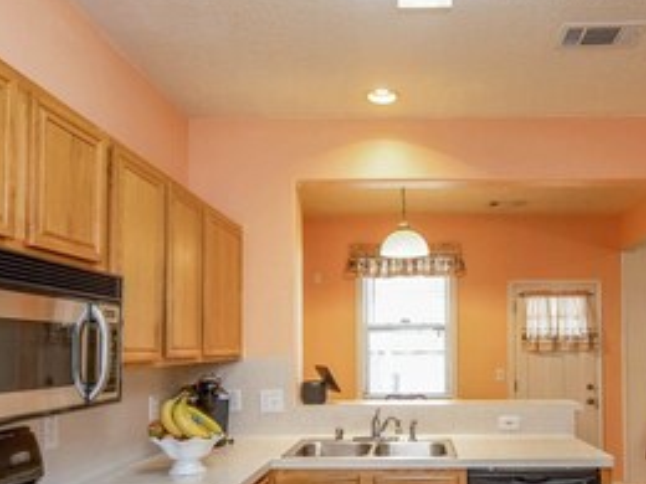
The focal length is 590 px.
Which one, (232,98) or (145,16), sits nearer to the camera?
(145,16)

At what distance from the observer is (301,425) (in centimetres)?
313

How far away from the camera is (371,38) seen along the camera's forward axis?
2.62 meters

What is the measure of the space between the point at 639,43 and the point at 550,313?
331 centimetres

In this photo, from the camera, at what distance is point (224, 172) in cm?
346

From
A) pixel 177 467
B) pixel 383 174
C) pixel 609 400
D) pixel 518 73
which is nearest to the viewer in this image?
pixel 177 467

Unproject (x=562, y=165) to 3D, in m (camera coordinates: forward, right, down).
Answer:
(3.23, 1.34, -0.40)

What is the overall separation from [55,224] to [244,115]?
6.18 feet

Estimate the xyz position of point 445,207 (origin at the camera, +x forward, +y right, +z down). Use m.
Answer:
(5.40, 1.16, -0.27)

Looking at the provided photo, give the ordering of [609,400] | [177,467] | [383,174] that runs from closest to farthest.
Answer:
[177,467], [383,174], [609,400]

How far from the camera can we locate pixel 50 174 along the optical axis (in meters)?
1.70

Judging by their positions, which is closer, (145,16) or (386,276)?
(145,16)

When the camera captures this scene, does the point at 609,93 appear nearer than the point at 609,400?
Yes

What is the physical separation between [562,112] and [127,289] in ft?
7.97

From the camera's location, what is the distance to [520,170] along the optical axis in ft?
10.7

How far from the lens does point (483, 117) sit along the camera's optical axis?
3.32 metres

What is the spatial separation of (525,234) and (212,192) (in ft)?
11.1

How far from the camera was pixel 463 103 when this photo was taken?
3153mm

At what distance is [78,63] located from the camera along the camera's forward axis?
251 cm

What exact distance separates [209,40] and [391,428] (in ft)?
6.70

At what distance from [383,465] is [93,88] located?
195 cm

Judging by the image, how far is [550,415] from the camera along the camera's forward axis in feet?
10.0

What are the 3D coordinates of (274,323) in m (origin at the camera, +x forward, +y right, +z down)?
(3.24, -0.24, 0.48)
